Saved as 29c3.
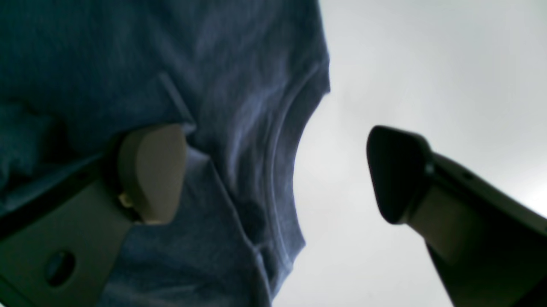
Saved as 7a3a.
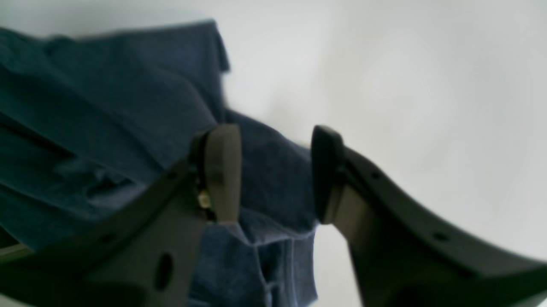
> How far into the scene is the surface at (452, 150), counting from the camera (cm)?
about 21.9 centimetres
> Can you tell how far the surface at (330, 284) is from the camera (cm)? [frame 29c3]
about 22.4 centimetres
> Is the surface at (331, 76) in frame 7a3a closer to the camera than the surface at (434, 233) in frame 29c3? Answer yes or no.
no
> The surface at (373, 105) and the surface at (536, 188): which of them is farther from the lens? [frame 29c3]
the surface at (536, 188)
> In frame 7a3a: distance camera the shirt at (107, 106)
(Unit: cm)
about 18.5 centimetres
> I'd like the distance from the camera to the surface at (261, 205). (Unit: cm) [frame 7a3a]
about 18.7 centimetres
